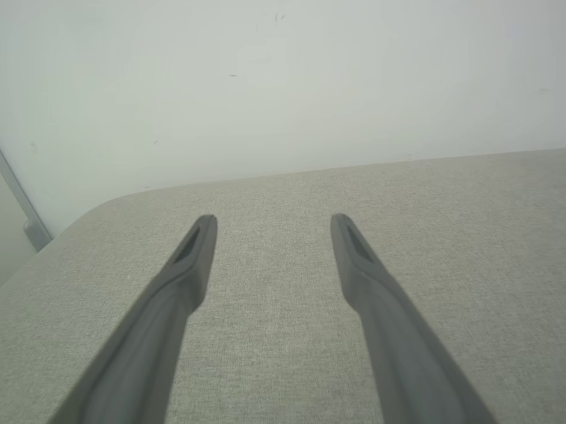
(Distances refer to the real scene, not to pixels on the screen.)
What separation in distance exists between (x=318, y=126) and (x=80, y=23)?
0.53 meters

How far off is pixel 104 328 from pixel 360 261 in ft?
0.88

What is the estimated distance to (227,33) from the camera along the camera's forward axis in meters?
0.55

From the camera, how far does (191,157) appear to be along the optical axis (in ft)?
2.24

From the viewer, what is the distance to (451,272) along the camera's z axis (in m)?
0.26

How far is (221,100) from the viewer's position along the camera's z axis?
0.61 metres

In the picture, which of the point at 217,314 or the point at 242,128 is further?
the point at 242,128

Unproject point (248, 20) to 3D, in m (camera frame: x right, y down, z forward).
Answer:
(-0.066, -0.370, 0.534)

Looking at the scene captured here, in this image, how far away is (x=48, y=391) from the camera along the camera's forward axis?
21.5 centimetres

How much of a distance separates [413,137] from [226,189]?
0.44 m

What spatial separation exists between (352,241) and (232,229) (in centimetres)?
28.0

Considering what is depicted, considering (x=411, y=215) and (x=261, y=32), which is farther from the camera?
(x=261, y=32)

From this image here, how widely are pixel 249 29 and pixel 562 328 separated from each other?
2.040ft

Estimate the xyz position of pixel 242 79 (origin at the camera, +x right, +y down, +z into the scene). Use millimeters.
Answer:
(-84, -279, 588)

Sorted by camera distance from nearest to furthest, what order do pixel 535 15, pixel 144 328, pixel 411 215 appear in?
pixel 144 328
pixel 411 215
pixel 535 15

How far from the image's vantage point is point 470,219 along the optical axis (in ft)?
1.03

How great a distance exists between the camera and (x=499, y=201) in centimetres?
33.5

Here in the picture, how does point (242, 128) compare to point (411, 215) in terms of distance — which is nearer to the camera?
point (411, 215)

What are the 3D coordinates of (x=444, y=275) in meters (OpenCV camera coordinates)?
(0.146, 0.057, 0.256)

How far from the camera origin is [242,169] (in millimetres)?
690

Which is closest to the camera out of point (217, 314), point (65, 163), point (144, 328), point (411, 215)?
point (144, 328)

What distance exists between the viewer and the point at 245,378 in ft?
0.68

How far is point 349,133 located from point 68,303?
0.57 metres
